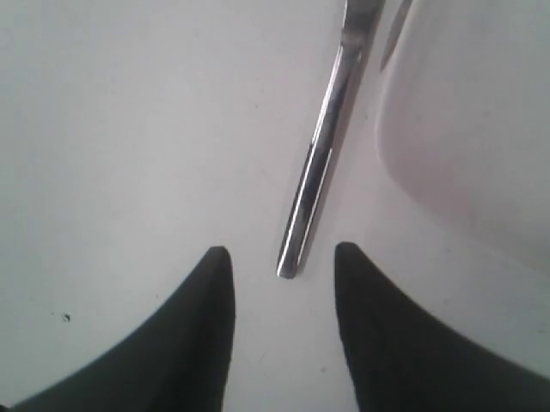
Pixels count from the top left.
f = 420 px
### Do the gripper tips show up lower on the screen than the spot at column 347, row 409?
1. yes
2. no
2. no

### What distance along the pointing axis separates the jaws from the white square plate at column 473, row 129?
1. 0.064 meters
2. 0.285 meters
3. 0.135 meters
1. 0.064 meters

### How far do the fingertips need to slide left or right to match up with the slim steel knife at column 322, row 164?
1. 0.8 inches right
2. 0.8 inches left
1. 0.8 inches right

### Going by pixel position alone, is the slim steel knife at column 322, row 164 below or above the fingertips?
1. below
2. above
2. above

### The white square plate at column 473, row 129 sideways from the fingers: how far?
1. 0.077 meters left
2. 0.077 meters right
2. 0.077 meters right

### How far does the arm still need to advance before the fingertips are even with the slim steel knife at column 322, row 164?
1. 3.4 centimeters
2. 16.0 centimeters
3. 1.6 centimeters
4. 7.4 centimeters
4. 7.4 centimeters

